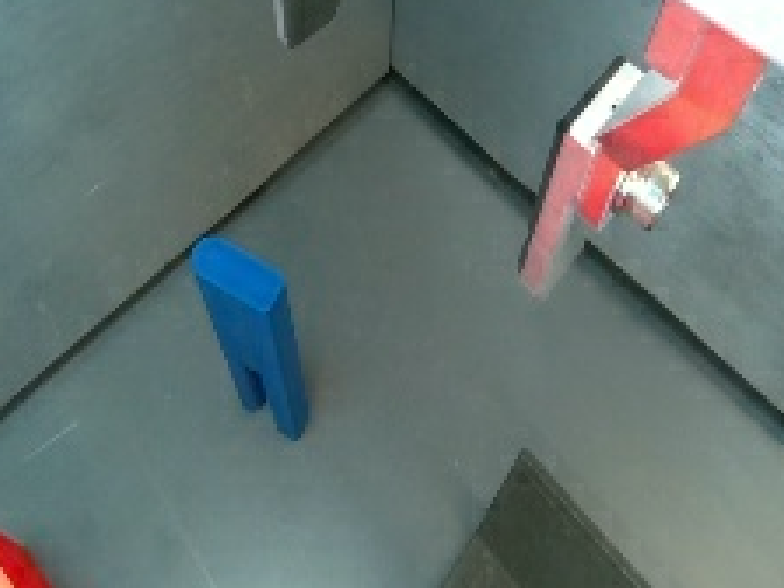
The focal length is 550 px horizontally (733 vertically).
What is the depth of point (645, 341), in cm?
31.7
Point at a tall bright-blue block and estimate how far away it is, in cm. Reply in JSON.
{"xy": [250, 337], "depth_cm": 23.0}
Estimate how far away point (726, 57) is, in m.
0.082
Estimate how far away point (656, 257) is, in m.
0.317
